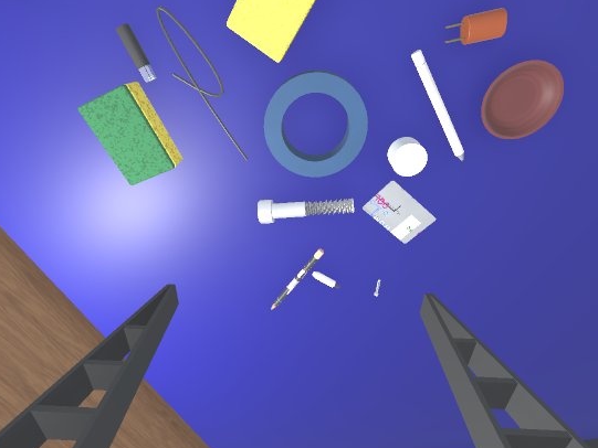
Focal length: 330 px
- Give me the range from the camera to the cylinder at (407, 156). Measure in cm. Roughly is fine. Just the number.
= 38
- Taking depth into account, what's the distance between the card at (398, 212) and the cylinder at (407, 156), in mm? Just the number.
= 90
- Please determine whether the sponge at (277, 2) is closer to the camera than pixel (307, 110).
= Yep
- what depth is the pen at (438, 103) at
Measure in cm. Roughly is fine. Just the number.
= 36
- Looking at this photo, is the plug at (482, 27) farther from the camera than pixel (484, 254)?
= Nope
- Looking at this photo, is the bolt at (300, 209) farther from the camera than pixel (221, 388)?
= Nope
